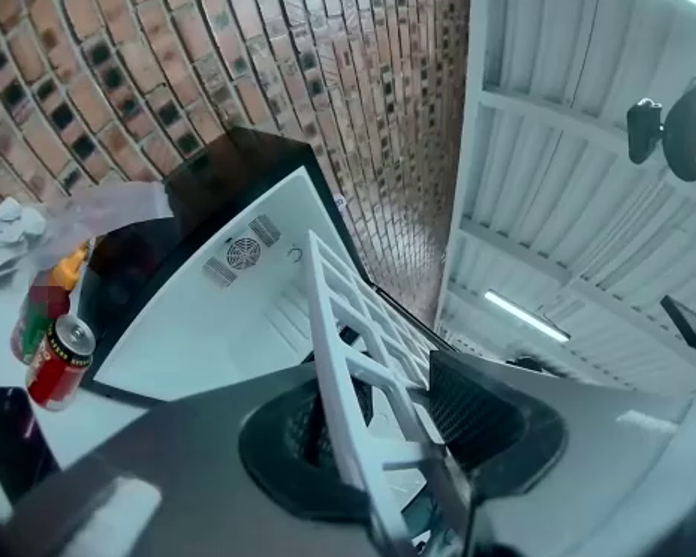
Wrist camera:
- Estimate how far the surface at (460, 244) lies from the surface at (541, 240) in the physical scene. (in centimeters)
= 115.0
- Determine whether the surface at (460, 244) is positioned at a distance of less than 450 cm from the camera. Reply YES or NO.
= YES
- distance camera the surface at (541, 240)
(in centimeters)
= 176.9
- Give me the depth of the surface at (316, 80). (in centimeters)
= 50.2
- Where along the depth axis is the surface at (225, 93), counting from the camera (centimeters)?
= 40.1
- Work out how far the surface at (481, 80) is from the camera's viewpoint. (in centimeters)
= 95.2
